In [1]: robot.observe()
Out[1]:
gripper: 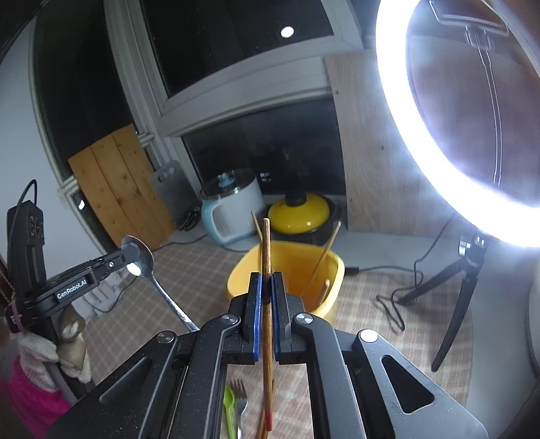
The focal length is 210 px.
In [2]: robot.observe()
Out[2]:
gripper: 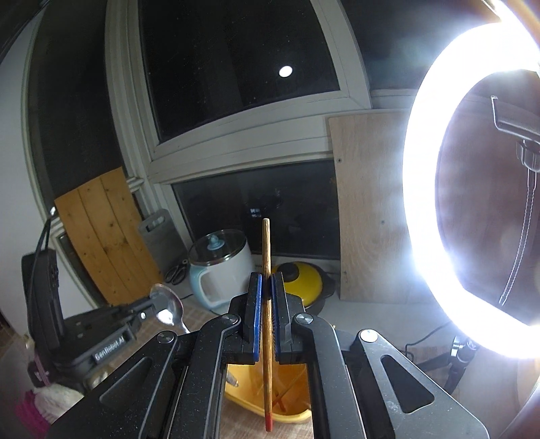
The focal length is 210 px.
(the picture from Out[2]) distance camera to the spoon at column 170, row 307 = 204 millimeters.
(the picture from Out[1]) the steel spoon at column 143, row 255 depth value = 211 millimeters.
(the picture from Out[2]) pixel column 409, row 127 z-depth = 121 millimeters.
